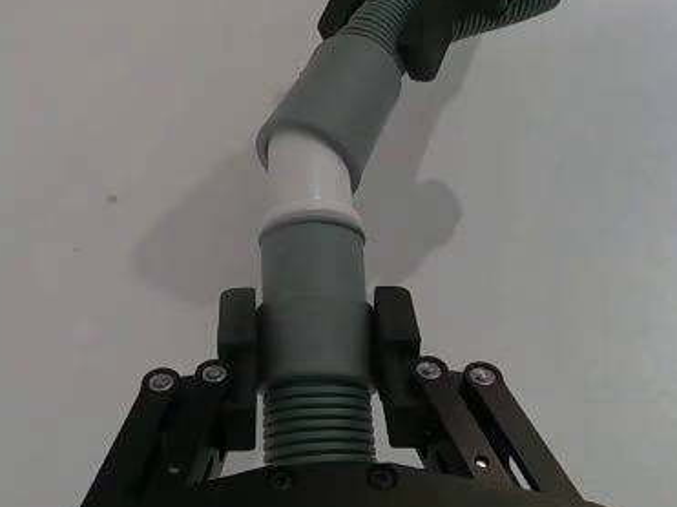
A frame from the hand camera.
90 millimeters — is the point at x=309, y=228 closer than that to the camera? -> no
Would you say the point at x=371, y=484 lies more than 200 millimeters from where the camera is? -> no
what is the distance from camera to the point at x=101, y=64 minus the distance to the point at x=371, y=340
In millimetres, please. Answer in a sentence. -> I'd say 233 millimeters.
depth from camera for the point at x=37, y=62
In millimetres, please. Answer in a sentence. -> I'd say 397 millimeters.
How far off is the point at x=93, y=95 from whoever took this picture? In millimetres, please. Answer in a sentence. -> It's 378 millimeters away.
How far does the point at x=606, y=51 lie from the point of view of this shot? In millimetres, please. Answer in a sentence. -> The point at x=606, y=51 sits about 378 millimeters away.
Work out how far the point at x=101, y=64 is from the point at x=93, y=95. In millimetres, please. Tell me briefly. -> Approximately 27 millimeters.
